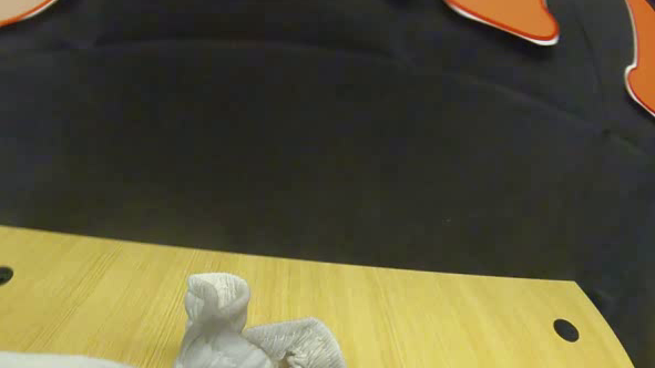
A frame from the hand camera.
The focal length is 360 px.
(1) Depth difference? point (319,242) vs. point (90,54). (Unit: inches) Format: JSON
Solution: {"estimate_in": 6.4}
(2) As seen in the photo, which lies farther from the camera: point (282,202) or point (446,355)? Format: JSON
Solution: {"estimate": "point (282,202)"}
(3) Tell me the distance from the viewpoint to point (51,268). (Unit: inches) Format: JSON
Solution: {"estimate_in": 14.0}
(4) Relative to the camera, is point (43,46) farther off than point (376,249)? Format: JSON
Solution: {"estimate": false}
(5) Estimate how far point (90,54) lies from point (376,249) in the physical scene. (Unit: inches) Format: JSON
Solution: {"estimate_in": 19.9}
